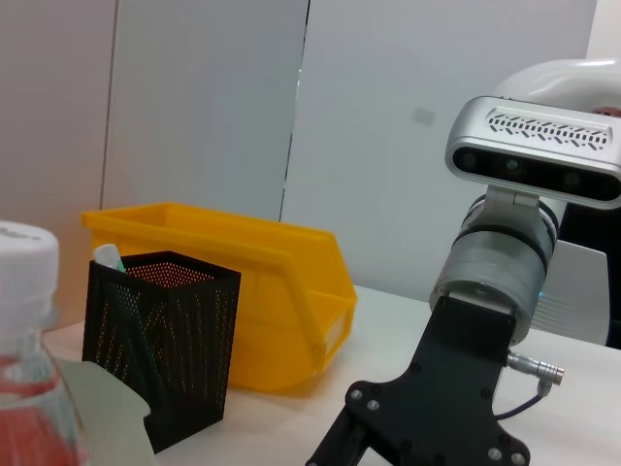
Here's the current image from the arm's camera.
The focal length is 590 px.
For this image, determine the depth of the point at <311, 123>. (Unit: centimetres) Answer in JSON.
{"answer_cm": 93.4}
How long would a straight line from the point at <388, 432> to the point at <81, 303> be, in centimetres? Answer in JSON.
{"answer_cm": 41.2}
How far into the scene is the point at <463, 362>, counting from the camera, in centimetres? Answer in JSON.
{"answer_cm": 28.8}
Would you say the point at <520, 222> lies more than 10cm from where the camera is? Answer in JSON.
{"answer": true}
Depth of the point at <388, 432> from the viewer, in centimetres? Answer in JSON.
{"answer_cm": 26.2}
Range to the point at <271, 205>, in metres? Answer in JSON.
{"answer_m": 0.929}
